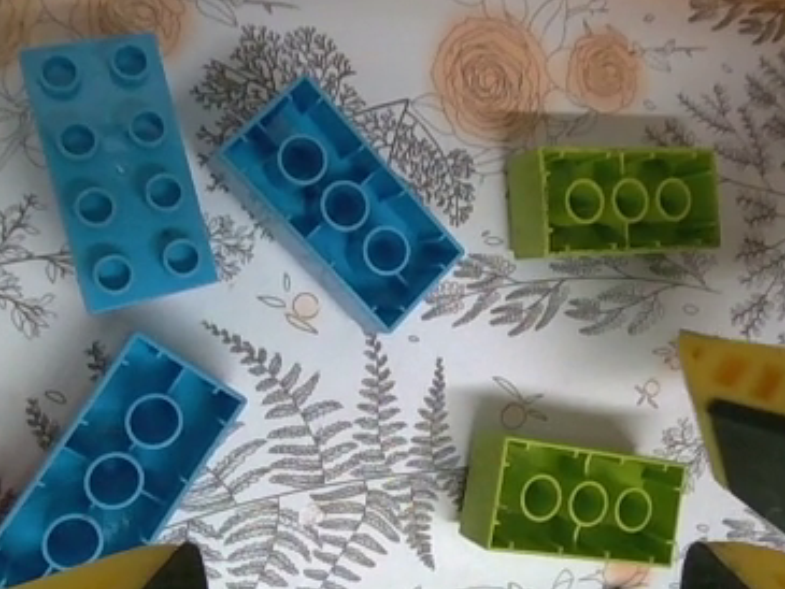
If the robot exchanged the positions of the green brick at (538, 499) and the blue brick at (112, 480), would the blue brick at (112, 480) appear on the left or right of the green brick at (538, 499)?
right
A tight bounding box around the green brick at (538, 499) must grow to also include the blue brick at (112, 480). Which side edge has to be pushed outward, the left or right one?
left
